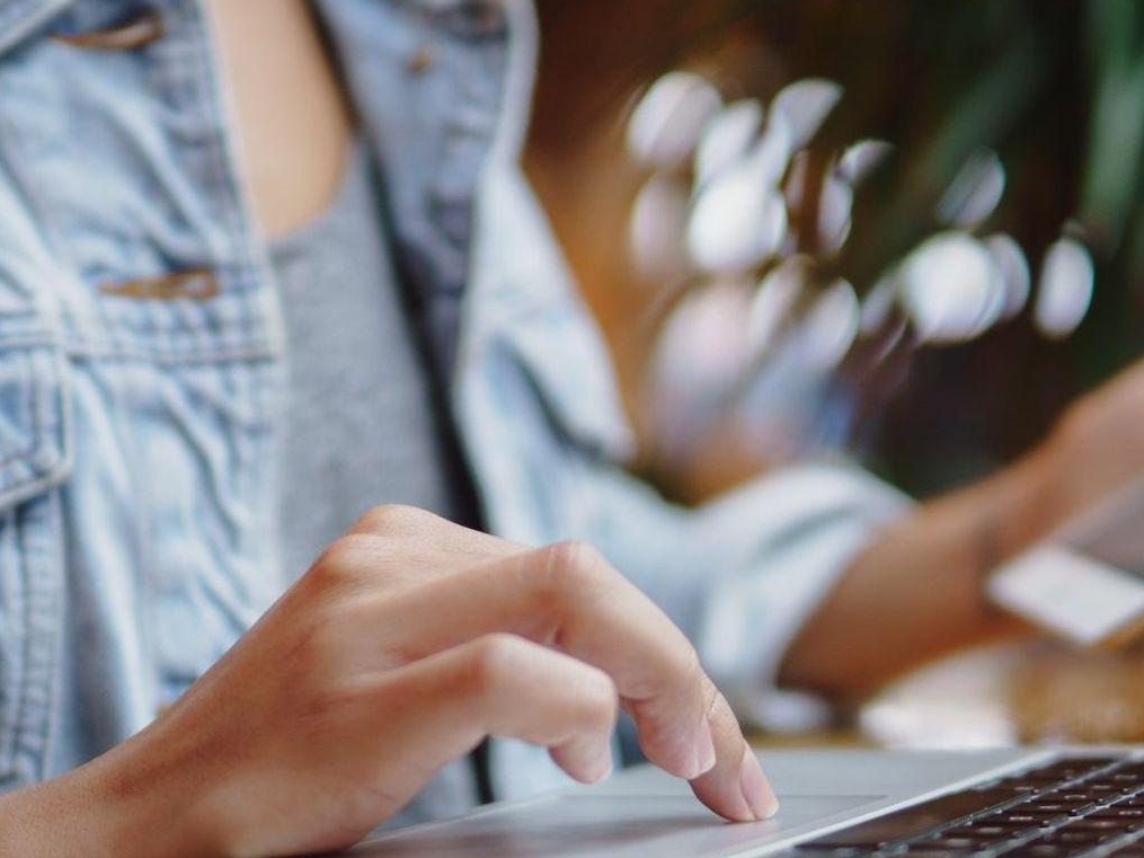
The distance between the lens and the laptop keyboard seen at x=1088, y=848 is 0.35 m.
